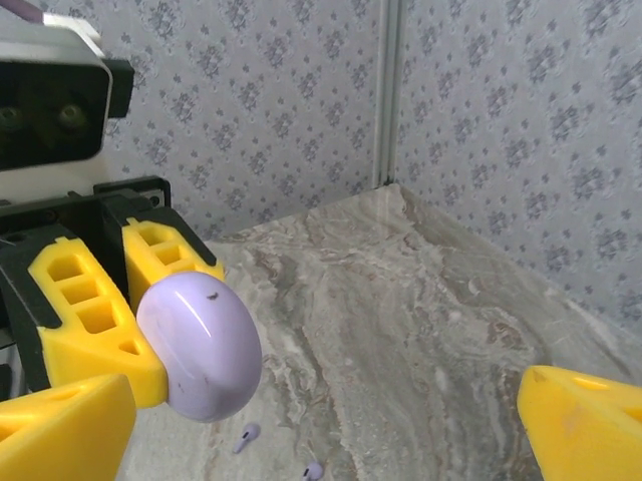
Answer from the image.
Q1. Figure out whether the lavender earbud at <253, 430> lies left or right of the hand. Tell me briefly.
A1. Left, that's it.

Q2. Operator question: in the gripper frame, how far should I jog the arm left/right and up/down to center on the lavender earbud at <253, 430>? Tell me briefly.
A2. It's 75 mm left and 295 mm down.

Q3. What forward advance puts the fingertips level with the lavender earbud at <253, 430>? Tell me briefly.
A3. Around 226 mm forward.

